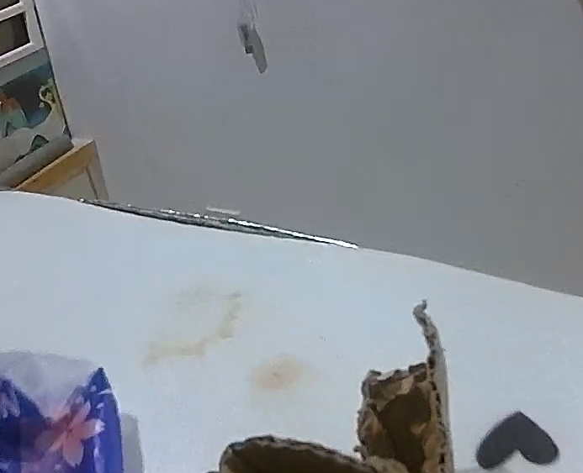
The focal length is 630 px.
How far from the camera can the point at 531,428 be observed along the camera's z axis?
19.2cm

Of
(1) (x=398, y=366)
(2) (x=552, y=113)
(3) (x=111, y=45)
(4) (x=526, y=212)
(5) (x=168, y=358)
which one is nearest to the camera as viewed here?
(1) (x=398, y=366)

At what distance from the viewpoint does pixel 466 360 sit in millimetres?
227

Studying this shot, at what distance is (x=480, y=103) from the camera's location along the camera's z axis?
2.539ft

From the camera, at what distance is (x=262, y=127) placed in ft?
3.314

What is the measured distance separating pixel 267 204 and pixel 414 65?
394 mm

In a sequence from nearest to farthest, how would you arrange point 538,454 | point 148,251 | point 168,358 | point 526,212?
point 538,454 → point 168,358 → point 148,251 → point 526,212

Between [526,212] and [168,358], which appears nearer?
[168,358]

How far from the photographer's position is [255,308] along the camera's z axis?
283 mm

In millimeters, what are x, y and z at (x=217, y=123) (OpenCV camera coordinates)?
(-128, -195, 1063)

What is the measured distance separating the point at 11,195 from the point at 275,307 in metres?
0.304

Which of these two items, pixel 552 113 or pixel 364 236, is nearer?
pixel 552 113

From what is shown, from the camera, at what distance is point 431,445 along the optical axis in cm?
12.1

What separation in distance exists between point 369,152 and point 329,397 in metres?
0.722

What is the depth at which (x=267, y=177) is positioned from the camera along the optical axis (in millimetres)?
1061

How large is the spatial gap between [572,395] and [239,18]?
839mm

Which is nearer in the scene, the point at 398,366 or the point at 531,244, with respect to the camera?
the point at 398,366

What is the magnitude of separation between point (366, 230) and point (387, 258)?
2.316 feet

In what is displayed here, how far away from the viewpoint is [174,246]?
0.347m

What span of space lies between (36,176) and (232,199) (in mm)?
428

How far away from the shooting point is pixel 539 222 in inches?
31.89

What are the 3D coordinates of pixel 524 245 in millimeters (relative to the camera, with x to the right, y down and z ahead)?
(328, 7, 845)

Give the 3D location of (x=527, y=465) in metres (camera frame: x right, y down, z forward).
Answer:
(0.076, 0.072, 0.181)
